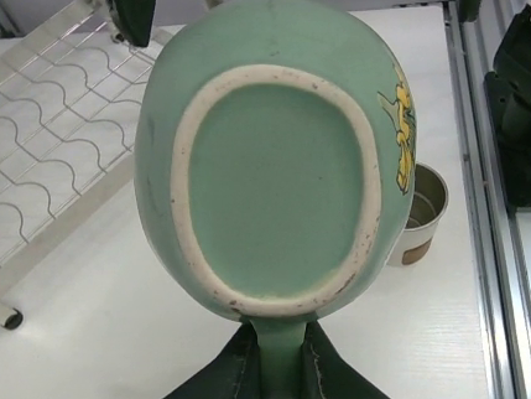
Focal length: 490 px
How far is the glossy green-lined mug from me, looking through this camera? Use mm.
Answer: 89 millimetres
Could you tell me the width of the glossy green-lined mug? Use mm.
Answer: 61 millimetres
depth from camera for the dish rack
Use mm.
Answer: 574 millimetres
